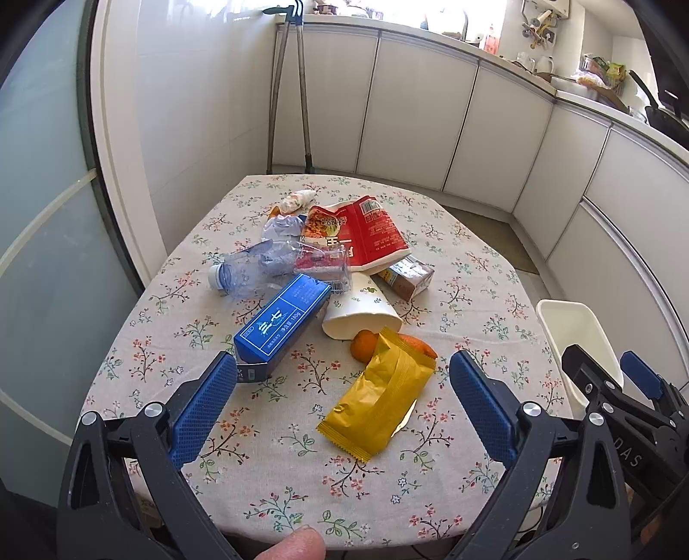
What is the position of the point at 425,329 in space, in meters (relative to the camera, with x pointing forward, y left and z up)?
(0.322, -0.102, -0.061)

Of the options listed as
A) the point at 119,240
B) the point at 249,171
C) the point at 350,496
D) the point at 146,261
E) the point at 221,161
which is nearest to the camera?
the point at 350,496

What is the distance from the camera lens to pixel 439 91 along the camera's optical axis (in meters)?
0.795

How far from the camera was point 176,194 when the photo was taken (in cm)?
50.6

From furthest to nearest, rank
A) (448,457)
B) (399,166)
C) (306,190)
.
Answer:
(399,166) > (306,190) > (448,457)

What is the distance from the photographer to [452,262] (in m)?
0.435

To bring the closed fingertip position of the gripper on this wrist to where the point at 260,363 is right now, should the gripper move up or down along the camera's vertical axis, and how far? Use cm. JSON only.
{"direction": "down", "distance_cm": 3.5}

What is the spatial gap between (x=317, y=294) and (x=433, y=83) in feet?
3.277

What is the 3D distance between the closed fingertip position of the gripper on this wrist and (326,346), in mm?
166

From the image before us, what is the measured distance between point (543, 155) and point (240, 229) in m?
1.230

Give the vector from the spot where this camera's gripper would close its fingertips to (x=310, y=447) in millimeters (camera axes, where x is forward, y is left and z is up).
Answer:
(77, 30, -116)

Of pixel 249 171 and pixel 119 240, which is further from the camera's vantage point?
pixel 249 171

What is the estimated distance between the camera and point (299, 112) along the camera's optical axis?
912 millimetres

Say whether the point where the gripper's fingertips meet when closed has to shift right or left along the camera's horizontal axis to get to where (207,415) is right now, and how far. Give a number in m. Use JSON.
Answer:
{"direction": "left", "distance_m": 0.049}

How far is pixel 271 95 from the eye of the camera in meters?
0.844

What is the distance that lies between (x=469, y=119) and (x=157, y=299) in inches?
45.99

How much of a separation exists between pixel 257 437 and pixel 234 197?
45.2 centimetres

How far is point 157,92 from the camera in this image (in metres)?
0.319

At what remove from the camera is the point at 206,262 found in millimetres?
351

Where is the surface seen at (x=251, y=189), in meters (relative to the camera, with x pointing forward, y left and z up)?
(0.523, 0.200, 0.198)

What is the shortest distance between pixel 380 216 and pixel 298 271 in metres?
0.120

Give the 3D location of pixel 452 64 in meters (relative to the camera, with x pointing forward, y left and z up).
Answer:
(0.700, -0.415, 0.834)

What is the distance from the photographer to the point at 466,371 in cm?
9.1

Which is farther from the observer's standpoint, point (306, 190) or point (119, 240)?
point (306, 190)

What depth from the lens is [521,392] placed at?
0.265 metres

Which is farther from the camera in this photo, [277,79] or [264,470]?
[277,79]

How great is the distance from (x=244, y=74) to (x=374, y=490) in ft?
3.294
